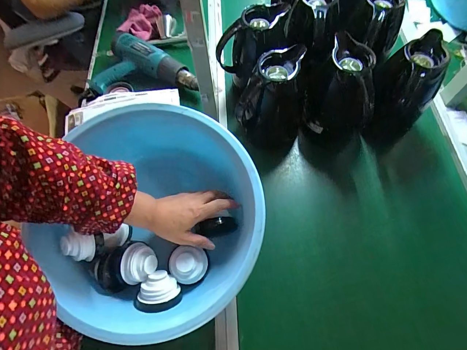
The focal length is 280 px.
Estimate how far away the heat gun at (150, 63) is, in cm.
71.6
